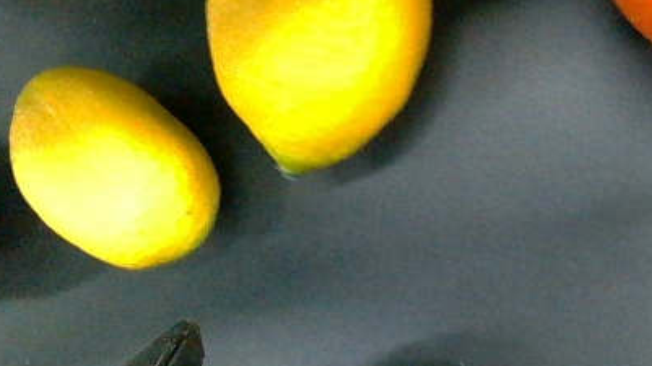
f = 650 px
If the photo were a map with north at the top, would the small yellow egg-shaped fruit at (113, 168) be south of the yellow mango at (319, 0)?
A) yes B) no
A)
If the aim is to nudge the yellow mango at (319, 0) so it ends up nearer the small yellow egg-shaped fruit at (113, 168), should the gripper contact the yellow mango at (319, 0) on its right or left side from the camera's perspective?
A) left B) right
B)
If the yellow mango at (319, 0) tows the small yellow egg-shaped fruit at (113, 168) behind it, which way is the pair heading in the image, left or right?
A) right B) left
A)
